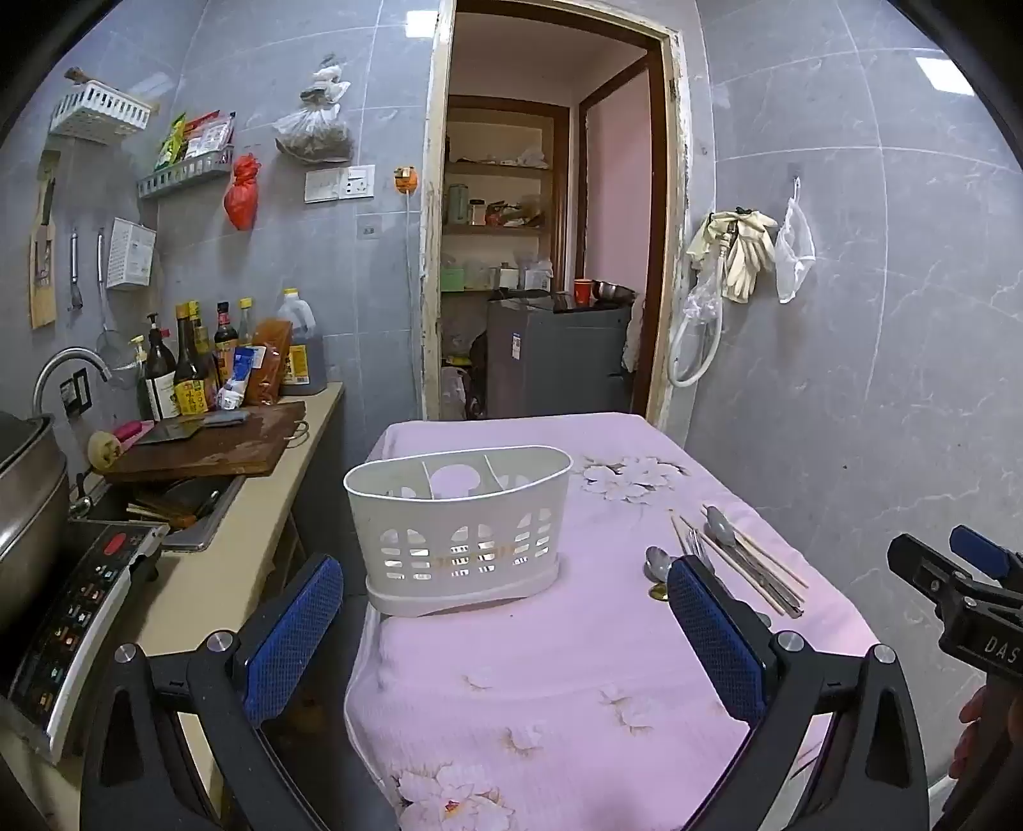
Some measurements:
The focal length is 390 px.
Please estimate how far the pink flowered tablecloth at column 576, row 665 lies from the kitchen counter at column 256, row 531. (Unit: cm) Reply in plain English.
A straight line from the pink flowered tablecloth at column 576, row 665 to the kitchen counter at column 256, row 531 would be 37.5 centimeters long.
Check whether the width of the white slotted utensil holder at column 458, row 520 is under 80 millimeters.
No.
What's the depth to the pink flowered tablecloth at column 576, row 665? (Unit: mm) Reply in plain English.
The pink flowered tablecloth at column 576, row 665 appears at a camera distance of 274 millimeters.
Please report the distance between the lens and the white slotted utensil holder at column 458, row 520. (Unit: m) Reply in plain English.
Measured from the camera, the white slotted utensil holder at column 458, row 520 is 0.287 meters away.
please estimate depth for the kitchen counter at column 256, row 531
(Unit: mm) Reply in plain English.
Along the camera's viewing axis, the kitchen counter at column 256, row 531 is 389 millimeters out.
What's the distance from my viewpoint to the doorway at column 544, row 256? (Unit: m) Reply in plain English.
In camera coordinates, the doorway at column 544, row 256 has a depth of 2.163 meters.
